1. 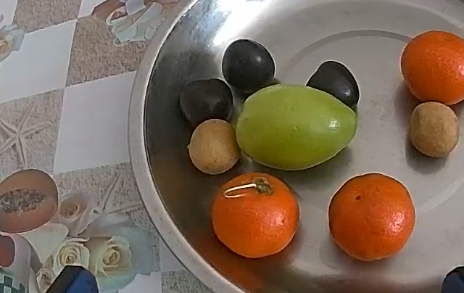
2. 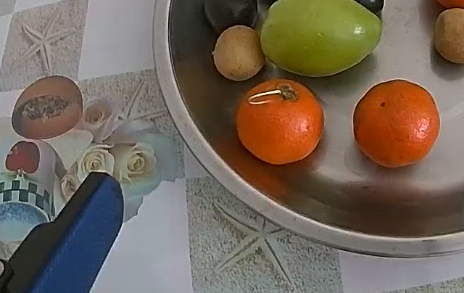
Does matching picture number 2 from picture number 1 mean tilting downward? yes
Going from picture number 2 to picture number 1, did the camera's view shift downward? no
